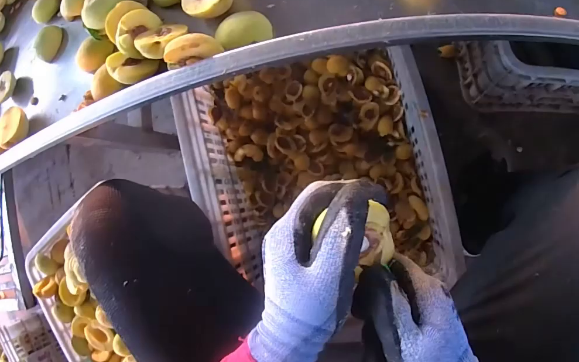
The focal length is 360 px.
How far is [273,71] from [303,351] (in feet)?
1.517

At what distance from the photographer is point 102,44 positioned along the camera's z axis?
15.51 inches

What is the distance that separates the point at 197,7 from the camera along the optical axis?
1.149ft

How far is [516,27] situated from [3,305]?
5.526ft

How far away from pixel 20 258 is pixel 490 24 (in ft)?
3.788

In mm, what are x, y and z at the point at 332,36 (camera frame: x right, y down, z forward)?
(36, -127, 294)

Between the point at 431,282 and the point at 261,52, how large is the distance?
9.26 inches

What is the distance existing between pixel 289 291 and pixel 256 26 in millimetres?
262

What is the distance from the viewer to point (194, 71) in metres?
0.324

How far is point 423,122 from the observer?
0.443 metres

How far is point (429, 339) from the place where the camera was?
20.5cm

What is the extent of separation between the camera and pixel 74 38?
0.448 metres

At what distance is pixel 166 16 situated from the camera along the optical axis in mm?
400

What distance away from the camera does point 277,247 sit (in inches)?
8.99

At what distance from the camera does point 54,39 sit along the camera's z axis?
1.455 feet

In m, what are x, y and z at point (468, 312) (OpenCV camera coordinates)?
(0.175, 0.119, 0.299)

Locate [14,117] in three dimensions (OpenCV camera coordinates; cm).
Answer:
(-41.3, -12.1, 42.6)
